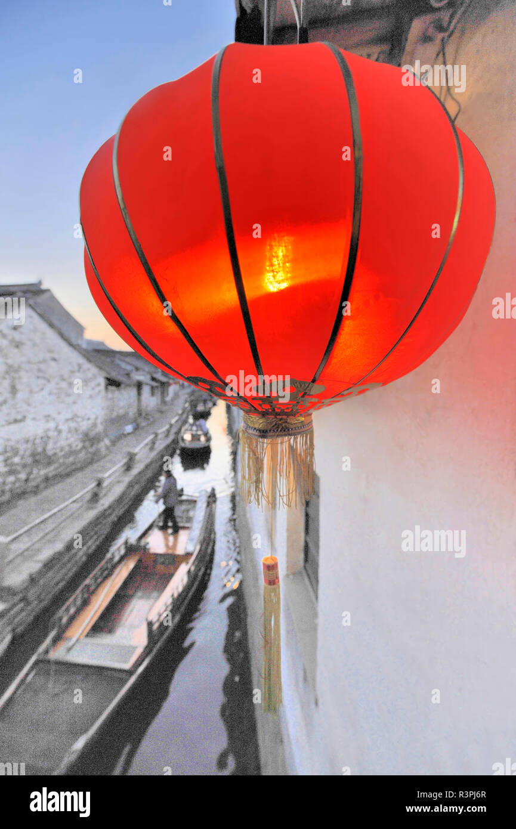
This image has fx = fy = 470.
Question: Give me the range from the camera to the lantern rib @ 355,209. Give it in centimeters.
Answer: 57.3

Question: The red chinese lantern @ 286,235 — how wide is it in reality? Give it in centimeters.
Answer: 50.5

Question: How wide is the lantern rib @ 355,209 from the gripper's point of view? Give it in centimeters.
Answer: 0.9

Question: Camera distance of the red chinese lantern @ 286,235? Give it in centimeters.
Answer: 57.3

